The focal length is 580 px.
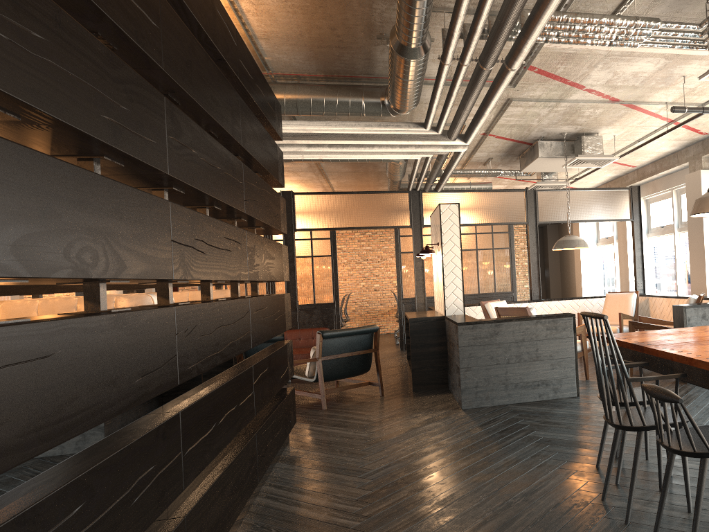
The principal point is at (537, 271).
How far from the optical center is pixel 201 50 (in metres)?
2.60

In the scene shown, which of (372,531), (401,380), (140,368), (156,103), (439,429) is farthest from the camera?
(401,380)

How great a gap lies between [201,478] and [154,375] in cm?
83

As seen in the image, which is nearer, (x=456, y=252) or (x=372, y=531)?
(x=372, y=531)

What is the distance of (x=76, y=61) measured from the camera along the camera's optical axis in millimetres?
1497

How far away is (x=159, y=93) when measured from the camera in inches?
81.4

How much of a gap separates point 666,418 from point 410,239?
338 inches

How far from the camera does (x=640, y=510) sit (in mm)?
2959

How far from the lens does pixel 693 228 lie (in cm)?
890

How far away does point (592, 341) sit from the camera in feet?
10.0

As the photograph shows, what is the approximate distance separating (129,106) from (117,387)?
2.86 ft

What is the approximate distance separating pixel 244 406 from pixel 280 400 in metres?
1.23

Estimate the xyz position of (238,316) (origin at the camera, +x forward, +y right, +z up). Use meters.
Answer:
(3.02, -1.57, -0.24)

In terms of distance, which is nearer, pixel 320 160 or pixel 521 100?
pixel 521 100

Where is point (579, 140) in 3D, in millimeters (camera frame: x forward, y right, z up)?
(7772, 561, 1774)

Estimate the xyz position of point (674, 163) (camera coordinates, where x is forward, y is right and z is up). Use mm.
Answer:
(9483, 2247, 1777)

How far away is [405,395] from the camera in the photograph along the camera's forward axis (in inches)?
248

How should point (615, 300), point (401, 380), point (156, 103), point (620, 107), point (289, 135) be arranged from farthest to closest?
1. point (615, 300)
2. point (401, 380)
3. point (620, 107)
4. point (289, 135)
5. point (156, 103)

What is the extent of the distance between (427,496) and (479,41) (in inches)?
132

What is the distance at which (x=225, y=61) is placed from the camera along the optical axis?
304cm

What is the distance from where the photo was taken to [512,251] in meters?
11.0

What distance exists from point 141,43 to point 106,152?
1.45ft

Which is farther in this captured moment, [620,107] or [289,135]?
[620,107]
